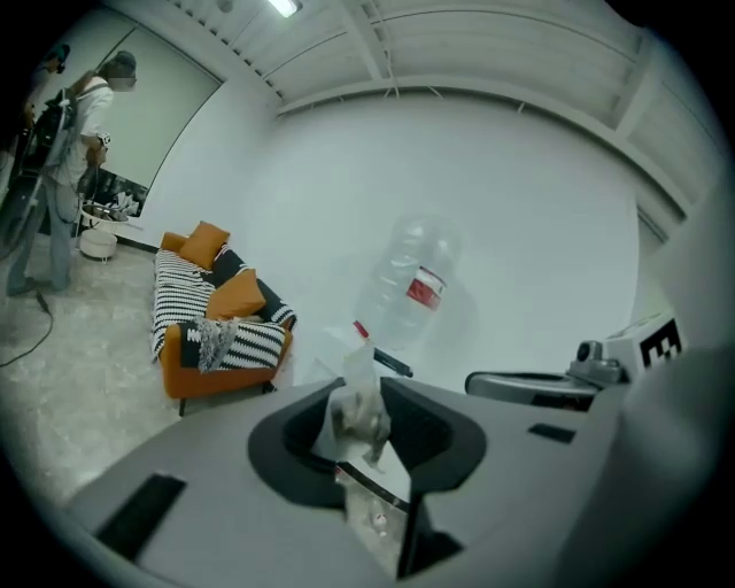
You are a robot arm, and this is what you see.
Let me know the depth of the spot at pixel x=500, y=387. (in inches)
4.0 inches

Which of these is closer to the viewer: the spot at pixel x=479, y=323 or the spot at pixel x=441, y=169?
The spot at pixel x=479, y=323

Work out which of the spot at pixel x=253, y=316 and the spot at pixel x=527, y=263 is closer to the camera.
The spot at pixel x=527, y=263

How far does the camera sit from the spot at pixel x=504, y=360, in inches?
22.9 inches

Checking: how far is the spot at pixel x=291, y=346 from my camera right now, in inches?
39.7 inches

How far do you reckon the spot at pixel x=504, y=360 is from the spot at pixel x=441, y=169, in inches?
40.0 inches

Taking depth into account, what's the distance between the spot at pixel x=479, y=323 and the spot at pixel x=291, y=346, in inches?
40.6 inches

